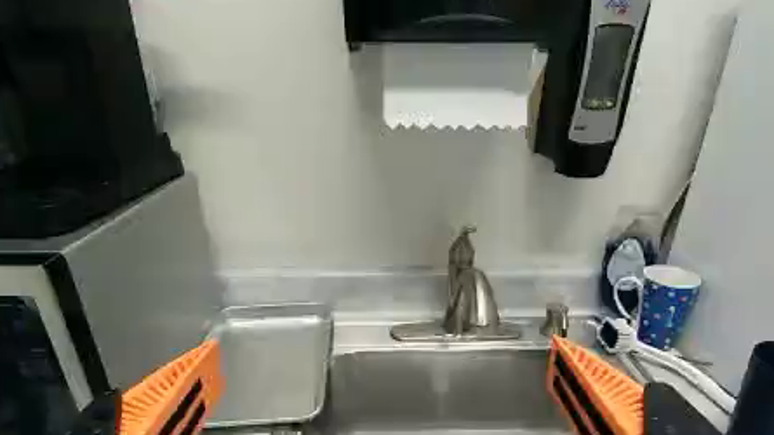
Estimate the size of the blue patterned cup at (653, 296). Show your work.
Physical size ~ 12.8 cm
Endpoints: (636, 331), (668, 267)
Size in the image = sqrt((668 - 636)**2 + (331 - 267)**2) = 72 px
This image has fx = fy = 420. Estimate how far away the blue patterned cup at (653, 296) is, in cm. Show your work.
Distance = focal length * physical size / size in the image = 420 * 12.8 / 72 = 74.7 cm
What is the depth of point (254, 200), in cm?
81.7
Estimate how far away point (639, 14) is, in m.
0.61
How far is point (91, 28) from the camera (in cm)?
48.6
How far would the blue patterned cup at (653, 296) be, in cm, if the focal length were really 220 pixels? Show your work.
Distance = focal length * physical size / size in the image = 220 * 12.8 / 72 = 39.1 cm
